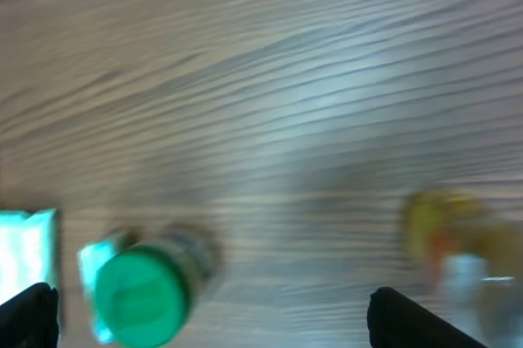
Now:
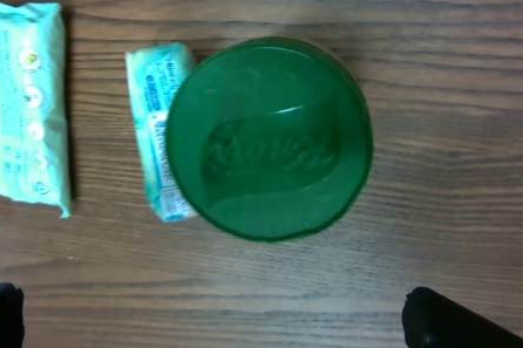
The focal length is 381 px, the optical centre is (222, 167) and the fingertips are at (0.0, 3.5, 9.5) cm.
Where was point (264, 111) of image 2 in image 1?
[134, 285]
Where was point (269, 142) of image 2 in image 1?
[137, 300]
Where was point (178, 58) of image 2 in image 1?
[109, 247]
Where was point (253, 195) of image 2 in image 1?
[135, 326]
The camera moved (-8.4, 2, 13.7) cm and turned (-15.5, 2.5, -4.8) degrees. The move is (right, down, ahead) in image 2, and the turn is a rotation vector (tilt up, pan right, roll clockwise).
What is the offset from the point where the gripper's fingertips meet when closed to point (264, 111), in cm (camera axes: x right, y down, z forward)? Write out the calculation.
Match in image 1: (134, 285)
Lens distortion: small
With the camera's turn undone = (134, 285) rotated by (15.5, -2.5, 4.8) degrees = (115, 171)
Shift in x = 115 - 264 = -149 px
Pixels from centre = 115 - 222 = -107 px
Depth = (focal length * move right - pixels from centre * move ahead) / shift = (381 * (-8.4) - (-107) * 13.7) / (-149) = (-3200.4 - (-1465.9)) / (-149) = -1734.5 / (-149) = 11.6 cm
Right of the camera = (x - centre x) * depth / focal length = (264 - 222) * 11.6 / 381 = 1.3 cm
Down from the camera = (y - centre y) * depth / focal length = (111 - 167) * 11.6 / 381 = -1.7 cm
Offset = (right, down, depth) - fingertips = (1.3, -1.7, 11.6) - (0.0, 3.5, 9.5) = (1.3, -5.2, 2.1) cm
Between the fingers? no
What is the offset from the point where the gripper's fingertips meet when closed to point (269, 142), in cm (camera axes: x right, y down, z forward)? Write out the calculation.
Match in image 1: (137, 300)
Lens distortion: small
With the camera's turn undone = (137, 300) rotated by (15.5, -2.5, 4.8) degrees = (118, 185)
Shift in x = 118 - 269 = -151 px
Pixels from centre = 118 - 222 = -104 px
Depth = (focal length * move right - pixels from centre * move ahead) / shift = (381 * (-8.4) - (-104) * 13.7) / (-151) = (-3200.4 - (-1424.8)) / (-151) = -1775.6 / (-151) = 11.8 cm
Right of the camera = (x - centre x) * depth / focal length = (269 - 222) * 11.8 / 381 = 1.5 cm
Down from the camera = (y - centre y) * depth / focal length = (142 - 167) * 11.8 / 381 = -0.8 cm
Offset = (right, down, depth) - fingertips = (1.5, -0.8, 11.8) - (0.0, 3.5, 9.5) = (1.5, -4.3, 2.3) cm
Between the fingers? no
